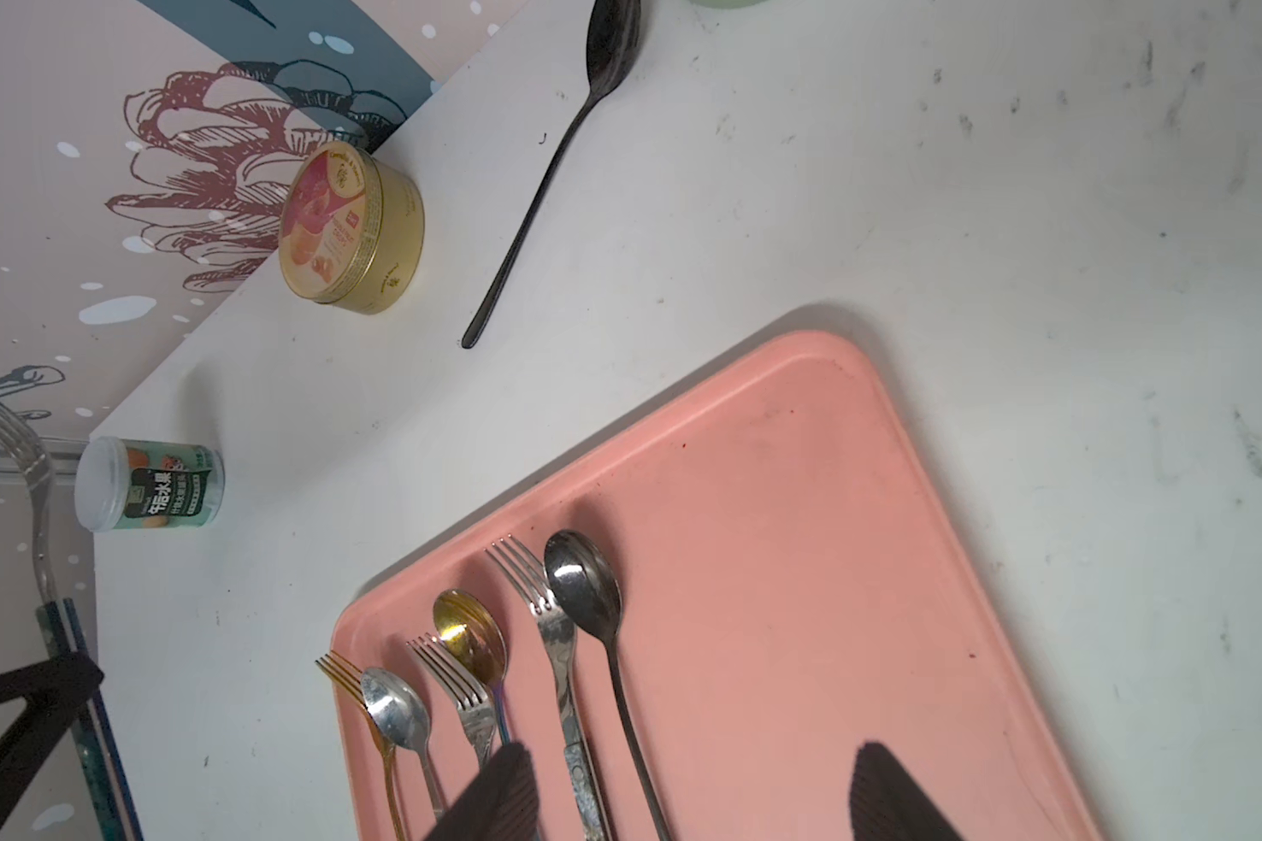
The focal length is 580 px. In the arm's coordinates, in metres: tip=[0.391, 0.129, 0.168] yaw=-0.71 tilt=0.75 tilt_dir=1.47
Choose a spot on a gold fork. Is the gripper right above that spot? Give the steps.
Gold fork: pixel (349, 677)
Spot straight below the gripper: (875, 629)
Gap right in the image: about -0.323 m
Gap up in the image: about -0.052 m
Image right, in the arm's axes = (cos(yaw), sin(yaw)) = (cos(-0.71), sin(-0.71)) = (0.758, -0.652)
Image up, in the arm's axes = (-sin(yaw), cos(yaw)) = (0.652, 0.758)
Move = gap right * image right + gap up * image up = -0.323 * (0.758, -0.652) + (-0.052) * (0.652, 0.758) = (-0.279, 0.171) m
Goal = tip + move = (0.391, 0.129) + (-0.279, 0.171) = (0.112, 0.300) m
Length of the move = sqrt((-0.279)^2 + 0.171^2) = 0.327 m
Lined up (within 0.02 m)? 0.327 >= 0.02, so no
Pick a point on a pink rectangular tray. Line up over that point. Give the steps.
Pink rectangular tray: pixel (810, 631)
Spot straight below the gripper: (875, 629)
Gap right in the image: about -0.026 m
Gap up in the image: about -0.003 m
Image right, in the arm's axes = (cos(yaw), sin(yaw)) = (cos(-0.71), sin(-0.71)) = (0.758, -0.652)
Image up, in the arm's axes = (-sin(yaw), cos(yaw)) = (0.652, 0.758)
Move = gap right * image right + gap up * image up = -0.026 * (0.758, -0.652) + (-0.003) * (0.652, 0.758) = (-0.022, 0.015) m
Goal = tip + move = (0.391, 0.129) + (-0.022, 0.015) = (0.369, 0.144) m
Length of the move = sqrt((-0.022)^2 + 0.015^2) = 0.027 m
Lined up already (within 0.02 m)? 0.027 >= 0.02, so no
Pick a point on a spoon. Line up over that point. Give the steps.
Spoon: pixel (616, 14)
Spot straight below the gripper: (875, 629)
Gap right in the image: about -0.119 m
Gap up in the image: about 0.289 m
Image right, in the arm's axes = (cos(yaw), sin(yaw)) = (cos(-0.71), sin(-0.71)) = (0.758, -0.652)
Image up, in the arm's axes = (-sin(yaw), cos(yaw)) = (0.652, 0.758)
Move = gap right * image right + gap up * image up = -0.119 * (0.758, -0.652) + 0.289 * (0.652, 0.758) = (0.098, 0.297) m
Goal = tip + move = (0.391, 0.129) + (0.098, 0.297) = (0.489, 0.426) m
Length of the move = sqrt(0.098^2 + 0.297^2) = 0.313 m
Lined up already (within 0.02 m)? 0.313 >= 0.02, so no
